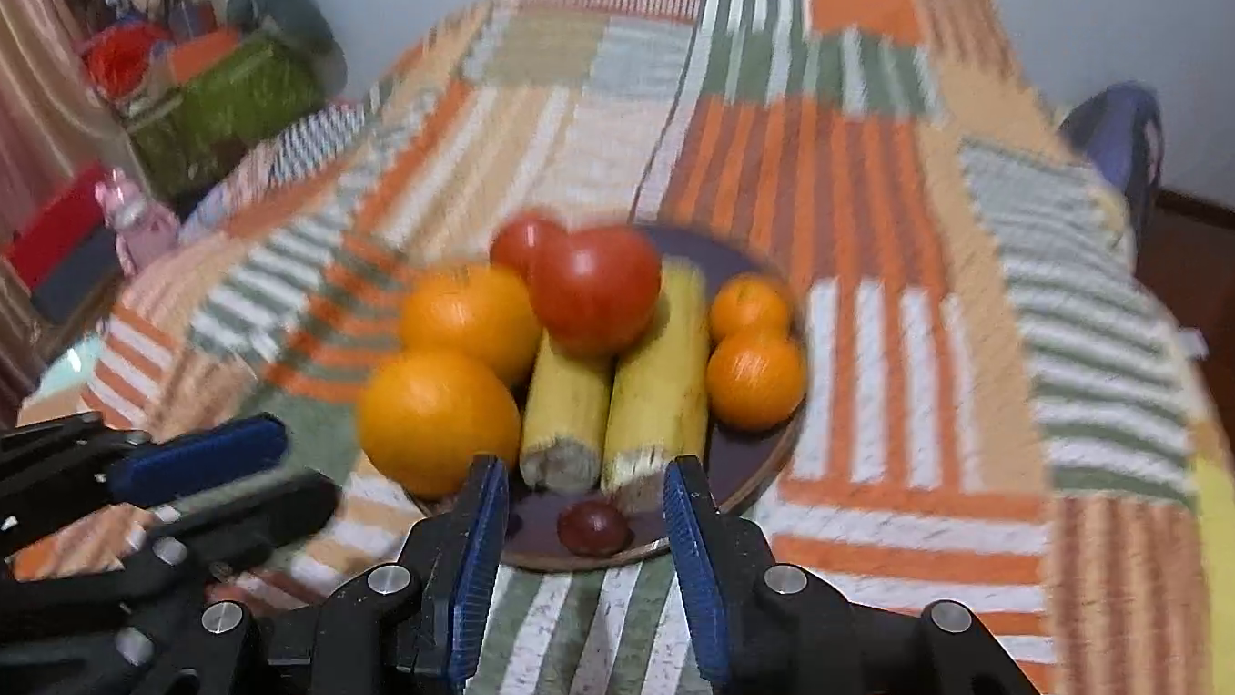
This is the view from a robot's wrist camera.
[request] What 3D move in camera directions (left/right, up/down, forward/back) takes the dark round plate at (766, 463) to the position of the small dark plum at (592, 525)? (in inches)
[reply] left 2.5, down 0.7 and back 0.3
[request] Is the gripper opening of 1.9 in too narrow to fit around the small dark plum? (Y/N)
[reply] N.
